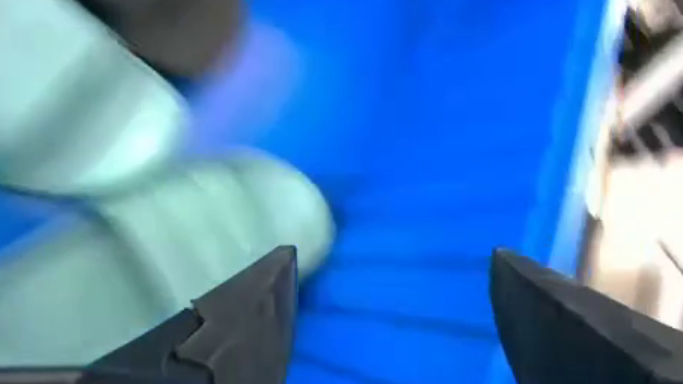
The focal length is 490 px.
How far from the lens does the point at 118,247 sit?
27.0 cm

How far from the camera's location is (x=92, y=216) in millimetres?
277

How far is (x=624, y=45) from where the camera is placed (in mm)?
620

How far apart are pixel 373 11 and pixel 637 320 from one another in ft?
1.30

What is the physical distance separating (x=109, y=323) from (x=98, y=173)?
0.08 m

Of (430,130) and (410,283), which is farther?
(430,130)

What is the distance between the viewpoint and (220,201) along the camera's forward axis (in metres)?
0.30

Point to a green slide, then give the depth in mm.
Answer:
(92, 208), 276 mm

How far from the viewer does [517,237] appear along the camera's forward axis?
0.711 feet

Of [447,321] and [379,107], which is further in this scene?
[379,107]

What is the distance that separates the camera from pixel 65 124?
261 mm

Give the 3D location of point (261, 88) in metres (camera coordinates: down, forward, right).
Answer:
(-0.077, 0.361, -0.059)

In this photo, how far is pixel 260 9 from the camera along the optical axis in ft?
1.20

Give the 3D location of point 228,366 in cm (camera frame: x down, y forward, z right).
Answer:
(2.3, 6.3, -1.5)

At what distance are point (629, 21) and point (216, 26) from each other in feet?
1.78

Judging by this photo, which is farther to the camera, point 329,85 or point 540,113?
point 329,85

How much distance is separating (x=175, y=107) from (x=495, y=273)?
24.3 cm

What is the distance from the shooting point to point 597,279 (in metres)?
0.56
